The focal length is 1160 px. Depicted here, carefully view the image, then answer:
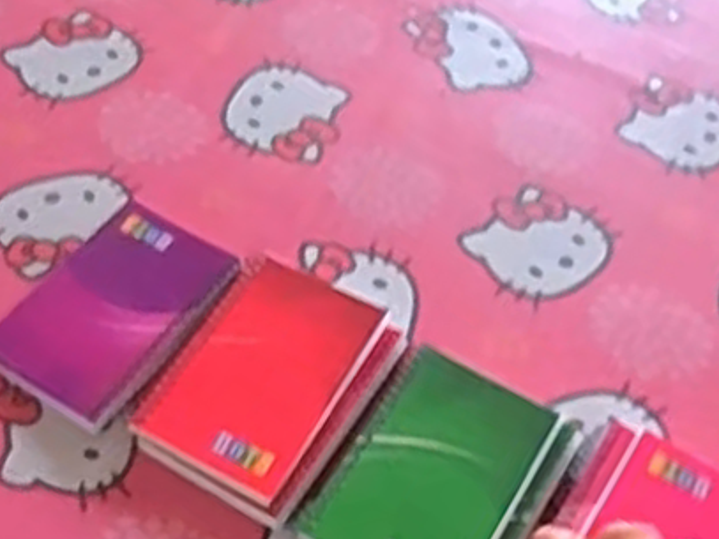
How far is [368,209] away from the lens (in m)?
0.690

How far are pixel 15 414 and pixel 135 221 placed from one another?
13.5 cm

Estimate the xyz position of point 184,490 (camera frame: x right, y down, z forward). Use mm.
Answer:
(-85, 107, 557)

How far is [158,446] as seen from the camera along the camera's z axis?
22.34 inches

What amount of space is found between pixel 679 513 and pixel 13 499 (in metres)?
0.319

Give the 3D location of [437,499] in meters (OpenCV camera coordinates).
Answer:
(0.037, 0.111, 0.567)

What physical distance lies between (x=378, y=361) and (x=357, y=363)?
1.2 centimetres

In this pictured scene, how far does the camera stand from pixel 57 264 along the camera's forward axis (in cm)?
63.5

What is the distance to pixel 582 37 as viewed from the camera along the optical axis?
0.816m

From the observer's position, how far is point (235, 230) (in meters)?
0.657

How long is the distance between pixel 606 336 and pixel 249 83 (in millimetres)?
275

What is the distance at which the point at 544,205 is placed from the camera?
2.322 ft

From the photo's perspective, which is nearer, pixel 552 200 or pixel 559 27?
pixel 552 200

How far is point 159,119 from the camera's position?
2.338 feet

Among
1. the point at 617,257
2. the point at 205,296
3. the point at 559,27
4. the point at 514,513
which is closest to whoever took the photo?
the point at 514,513

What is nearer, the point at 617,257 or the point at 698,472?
the point at 698,472

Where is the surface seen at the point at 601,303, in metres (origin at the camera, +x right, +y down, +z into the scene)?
(0.136, 0.019, 0.665)

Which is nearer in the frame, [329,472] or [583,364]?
[329,472]

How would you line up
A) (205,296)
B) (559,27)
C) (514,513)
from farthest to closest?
(559,27)
(205,296)
(514,513)

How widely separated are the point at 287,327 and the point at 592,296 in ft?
0.589

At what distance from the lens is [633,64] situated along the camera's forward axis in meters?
0.801

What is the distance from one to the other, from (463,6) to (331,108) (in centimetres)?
14.7

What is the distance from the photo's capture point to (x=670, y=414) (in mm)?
624
